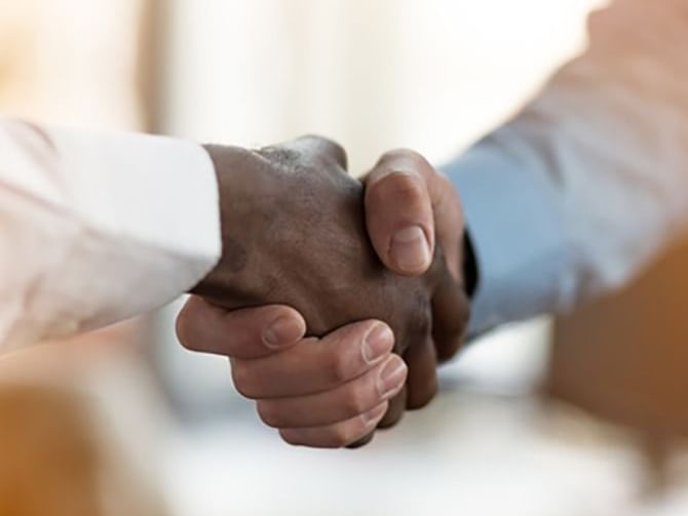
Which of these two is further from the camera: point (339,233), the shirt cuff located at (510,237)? the shirt cuff located at (510,237)
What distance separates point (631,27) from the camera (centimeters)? 80.3 cm
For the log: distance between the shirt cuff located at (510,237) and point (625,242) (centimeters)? 6.4 cm
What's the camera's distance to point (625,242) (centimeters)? 79.4 cm
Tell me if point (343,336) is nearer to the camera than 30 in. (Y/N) Y
